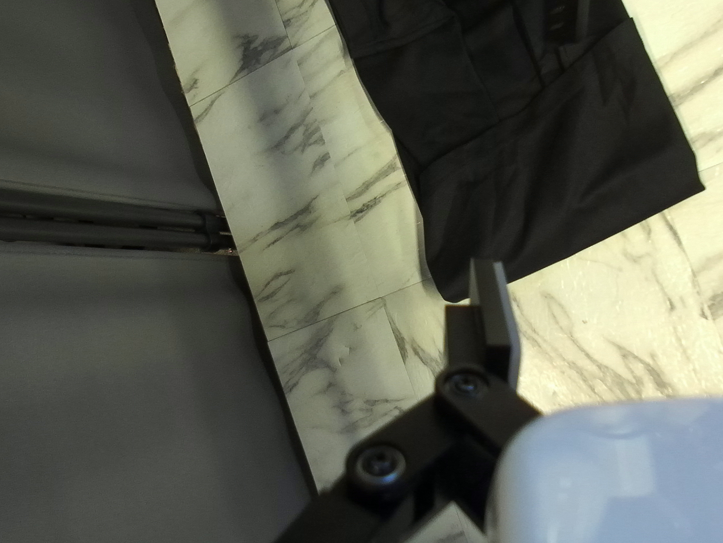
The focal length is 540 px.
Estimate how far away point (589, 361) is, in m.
0.543
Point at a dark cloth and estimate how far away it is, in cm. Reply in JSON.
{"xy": [545, 150], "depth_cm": 53.4}
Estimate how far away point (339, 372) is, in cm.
62.5
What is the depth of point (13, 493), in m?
0.364
